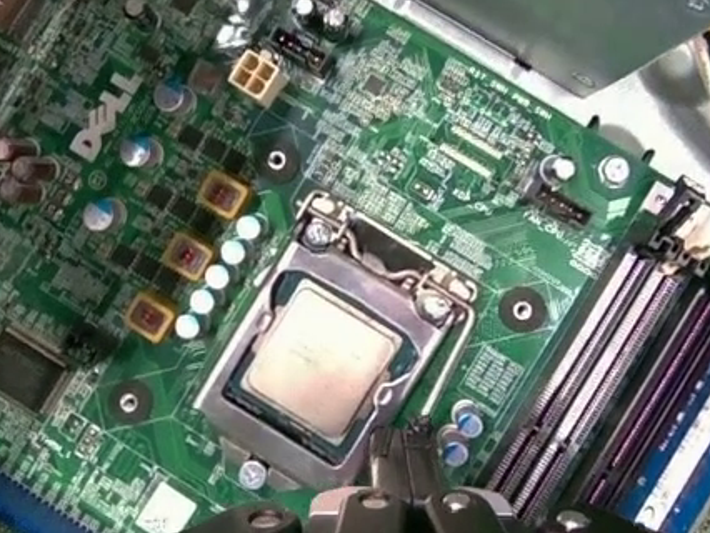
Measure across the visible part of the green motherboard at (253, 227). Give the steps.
Actual size ≈ 15.9 cm
Edge pixels: (80, 524), (382, 8)
Apparent size = √((382 - 80)² + (524 - 8)²) = 598 px
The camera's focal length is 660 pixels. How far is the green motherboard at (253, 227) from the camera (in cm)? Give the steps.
Depth = focal length × actual size / apparent size = 660 × 15.9 / 598 = 17.5 cm
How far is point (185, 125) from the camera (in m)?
0.18
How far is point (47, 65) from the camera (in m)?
0.18
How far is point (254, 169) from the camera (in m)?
0.18
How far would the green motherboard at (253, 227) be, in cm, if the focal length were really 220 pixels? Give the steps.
Depth = focal length × actual size / apparent size = 220 × 15.9 / 598 = 5.8 cm
